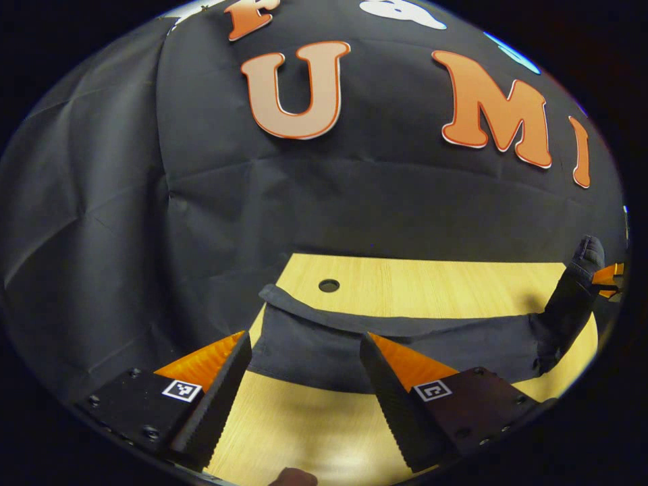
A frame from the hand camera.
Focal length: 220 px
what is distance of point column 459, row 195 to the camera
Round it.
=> Roughly 44 cm.
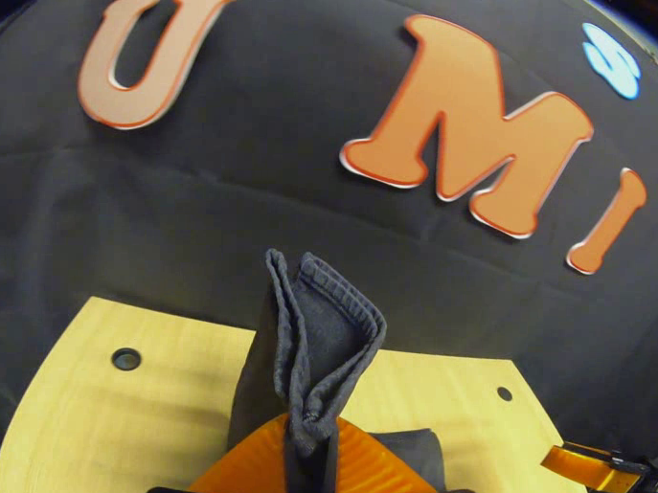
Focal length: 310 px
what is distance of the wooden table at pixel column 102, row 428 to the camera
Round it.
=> Roughly 27 cm.
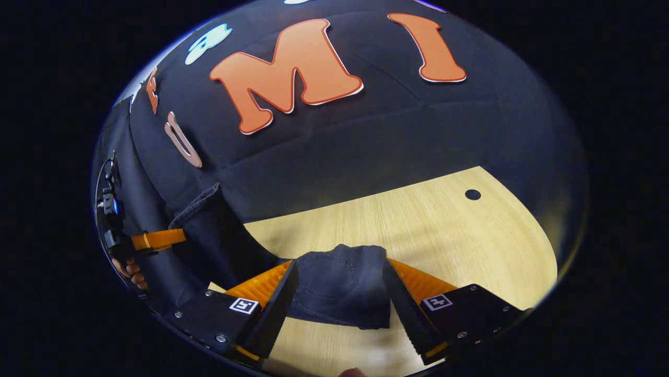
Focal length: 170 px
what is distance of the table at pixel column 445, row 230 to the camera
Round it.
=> Roughly 36 cm.
